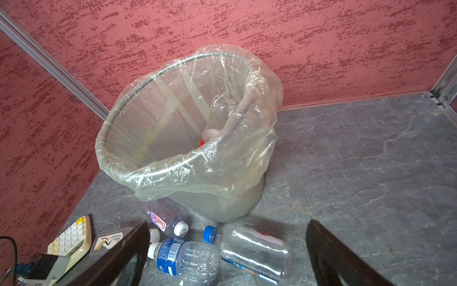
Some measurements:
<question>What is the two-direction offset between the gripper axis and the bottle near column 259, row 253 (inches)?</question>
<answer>Right by 2.5 inches, then down by 8.4 inches.</answer>
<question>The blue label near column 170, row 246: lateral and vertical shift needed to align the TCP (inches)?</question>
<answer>Left by 4.5 inches, then down by 10.1 inches.</answer>
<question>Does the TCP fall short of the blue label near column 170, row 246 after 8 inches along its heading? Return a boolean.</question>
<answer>False</answer>
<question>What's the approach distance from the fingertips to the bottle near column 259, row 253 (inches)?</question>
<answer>4.3 inches.</answer>
